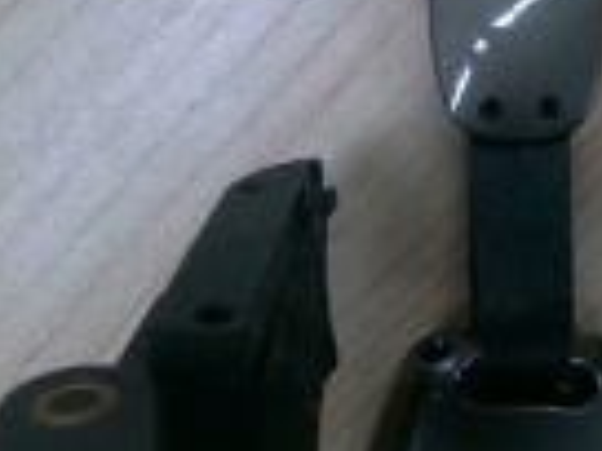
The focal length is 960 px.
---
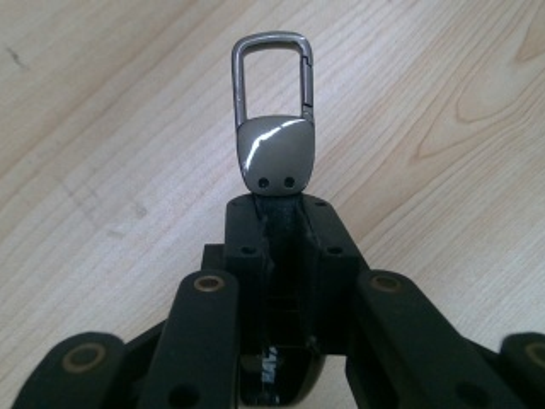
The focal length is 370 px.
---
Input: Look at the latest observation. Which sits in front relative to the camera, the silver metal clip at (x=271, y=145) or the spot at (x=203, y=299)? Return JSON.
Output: {"result": "spot at (x=203, y=299)"}
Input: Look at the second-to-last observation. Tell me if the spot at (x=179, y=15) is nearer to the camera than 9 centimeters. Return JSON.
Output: {"result": false}
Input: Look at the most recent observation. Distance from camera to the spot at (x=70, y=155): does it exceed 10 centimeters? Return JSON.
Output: {"result": true}
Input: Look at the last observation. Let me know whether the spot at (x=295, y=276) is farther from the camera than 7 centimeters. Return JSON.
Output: {"result": true}
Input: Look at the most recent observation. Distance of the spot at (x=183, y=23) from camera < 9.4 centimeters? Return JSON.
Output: {"result": false}
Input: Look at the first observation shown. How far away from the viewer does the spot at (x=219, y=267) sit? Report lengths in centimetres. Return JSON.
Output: {"result_cm": 8.0}
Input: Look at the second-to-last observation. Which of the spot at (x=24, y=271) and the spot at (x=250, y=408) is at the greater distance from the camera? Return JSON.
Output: {"result": "spot at (x=24, y=271)"}
